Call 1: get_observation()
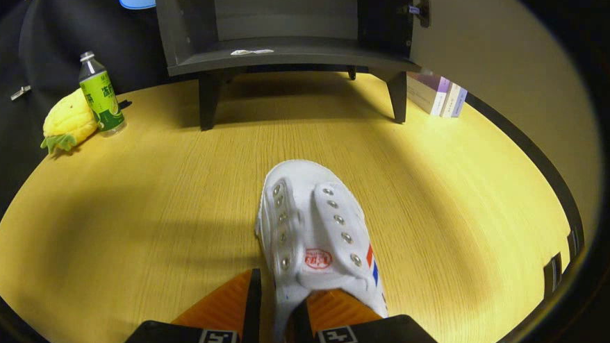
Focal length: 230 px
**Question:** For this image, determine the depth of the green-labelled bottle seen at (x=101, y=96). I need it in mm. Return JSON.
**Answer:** {"answer_mm": 260}

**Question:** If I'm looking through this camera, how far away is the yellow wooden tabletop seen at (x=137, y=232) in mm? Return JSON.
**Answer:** {"answer_mm": 179}

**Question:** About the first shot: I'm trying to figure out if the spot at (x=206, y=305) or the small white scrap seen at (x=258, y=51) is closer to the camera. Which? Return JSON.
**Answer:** {"answer": "spot at (x=206, y=305)"}

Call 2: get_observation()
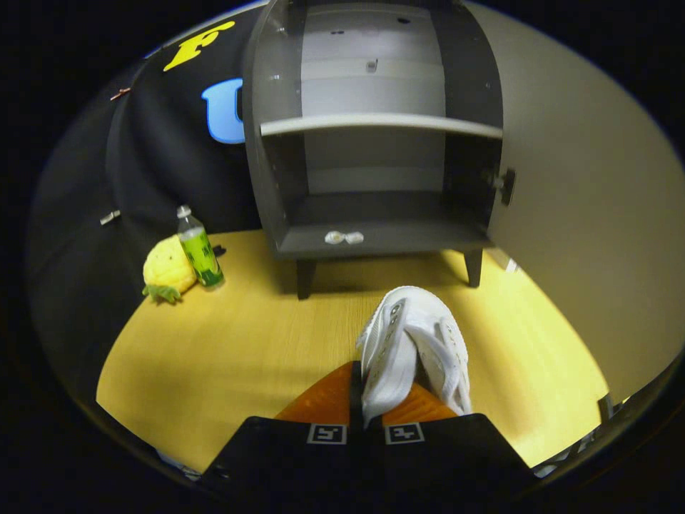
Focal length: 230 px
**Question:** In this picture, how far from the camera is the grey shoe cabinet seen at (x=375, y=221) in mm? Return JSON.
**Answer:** {"answer_mm": 393}

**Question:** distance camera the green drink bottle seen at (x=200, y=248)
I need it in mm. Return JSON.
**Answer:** {"answer_mm": 394}

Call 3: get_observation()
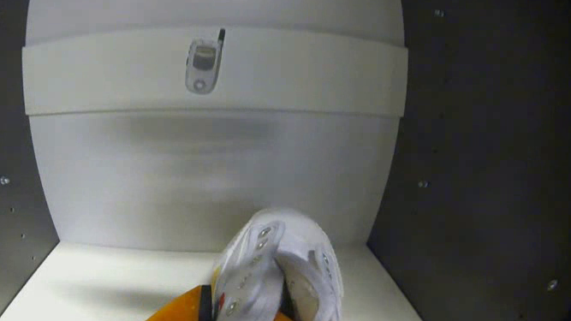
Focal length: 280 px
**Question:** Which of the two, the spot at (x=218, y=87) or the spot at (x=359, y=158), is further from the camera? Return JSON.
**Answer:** {"answer": "spot at (x=359, y=158)"}

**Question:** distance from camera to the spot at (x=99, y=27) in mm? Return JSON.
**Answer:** {"answer_mm": 152}

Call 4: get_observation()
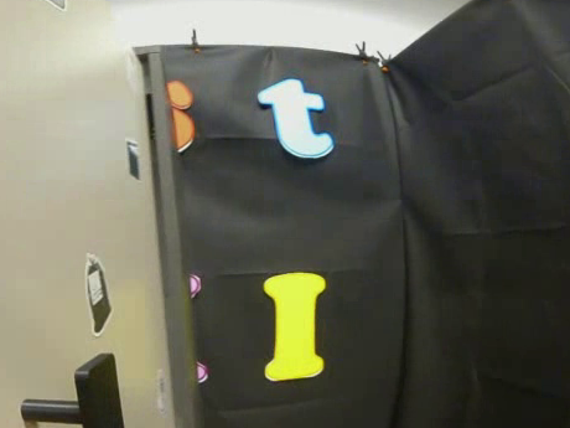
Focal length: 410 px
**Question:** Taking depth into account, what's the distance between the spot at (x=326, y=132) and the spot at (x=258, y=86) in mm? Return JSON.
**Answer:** {"answer_mm": 213}

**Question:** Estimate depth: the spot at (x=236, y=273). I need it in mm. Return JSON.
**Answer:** {"answer_mm": 885}

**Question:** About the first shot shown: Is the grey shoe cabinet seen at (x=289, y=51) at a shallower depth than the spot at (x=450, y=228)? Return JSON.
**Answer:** {"answer": false}

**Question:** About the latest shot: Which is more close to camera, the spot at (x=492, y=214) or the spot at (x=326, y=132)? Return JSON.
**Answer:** {"answer": "spot at (x=492, y=214)"}

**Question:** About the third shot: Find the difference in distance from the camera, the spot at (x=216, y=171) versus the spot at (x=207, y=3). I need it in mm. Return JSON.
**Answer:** {"answer_mm": 47}

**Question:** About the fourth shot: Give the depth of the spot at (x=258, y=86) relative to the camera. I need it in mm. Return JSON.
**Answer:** {"answer_mm": 998}

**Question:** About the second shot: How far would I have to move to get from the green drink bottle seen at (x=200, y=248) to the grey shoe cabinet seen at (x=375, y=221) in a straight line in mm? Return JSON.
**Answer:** {"answer_mm": 337}

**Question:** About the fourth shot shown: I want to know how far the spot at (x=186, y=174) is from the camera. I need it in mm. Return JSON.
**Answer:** {"answer_mm": 896}

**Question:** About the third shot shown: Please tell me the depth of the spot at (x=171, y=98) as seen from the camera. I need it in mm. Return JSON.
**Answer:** {"answer_mm": 186}

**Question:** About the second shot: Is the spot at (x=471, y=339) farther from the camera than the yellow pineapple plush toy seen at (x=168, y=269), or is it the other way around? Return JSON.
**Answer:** {"answer": "yellow pineapple plush toy seen at (x=168, y=269)"}

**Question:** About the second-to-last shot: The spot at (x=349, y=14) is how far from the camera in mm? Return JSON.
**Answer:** {"answer_mm": 193}

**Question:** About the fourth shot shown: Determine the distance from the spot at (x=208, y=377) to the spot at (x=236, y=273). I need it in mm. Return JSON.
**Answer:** {"answer_mm": 278}

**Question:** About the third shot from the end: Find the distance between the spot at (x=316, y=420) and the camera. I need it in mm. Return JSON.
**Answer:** {"answer_mm": 71}

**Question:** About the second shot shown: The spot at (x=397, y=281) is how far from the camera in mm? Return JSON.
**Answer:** {"answer_mm": 424}

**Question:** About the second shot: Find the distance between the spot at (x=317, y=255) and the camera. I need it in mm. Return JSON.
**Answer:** {"answer_mm": 325}

